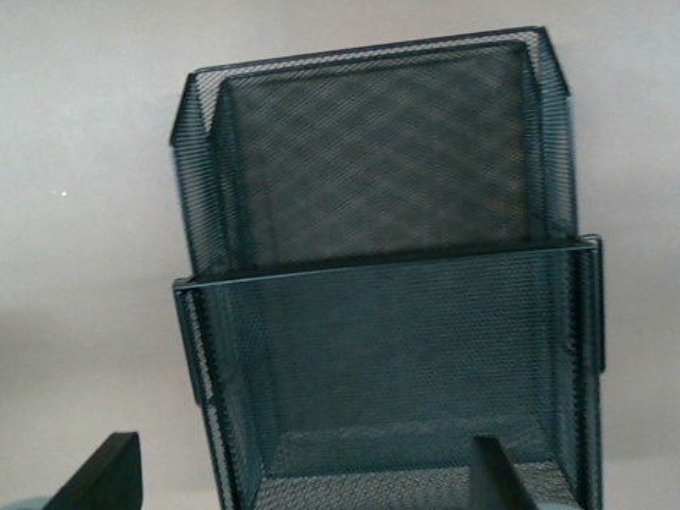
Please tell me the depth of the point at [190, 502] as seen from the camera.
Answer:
54.6 cm.
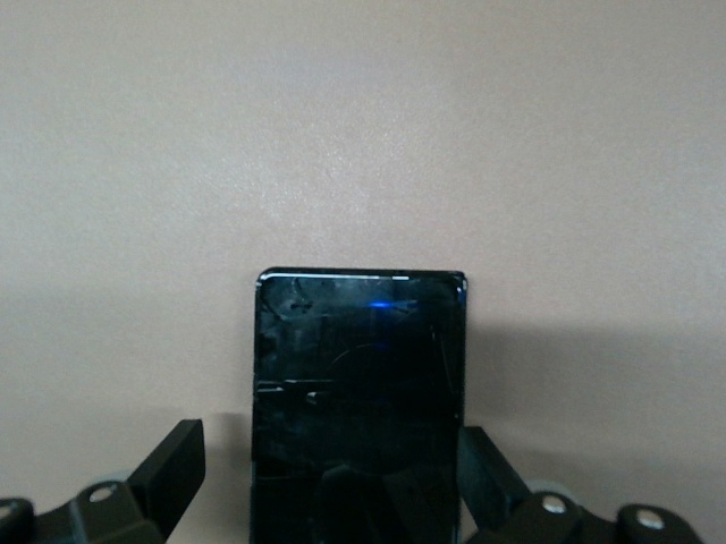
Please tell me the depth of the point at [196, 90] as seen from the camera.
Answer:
16.6 cm.
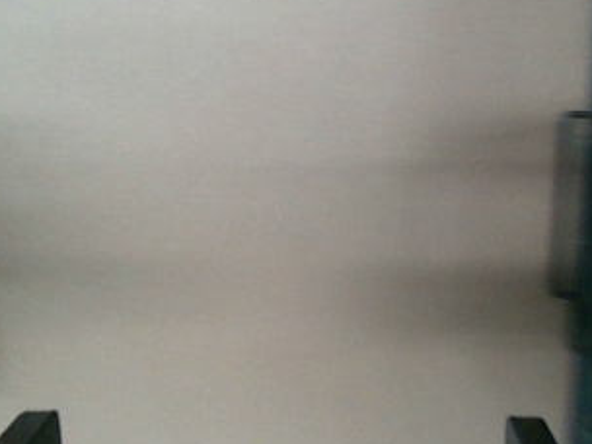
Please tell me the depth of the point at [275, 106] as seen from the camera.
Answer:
36.6 cm.
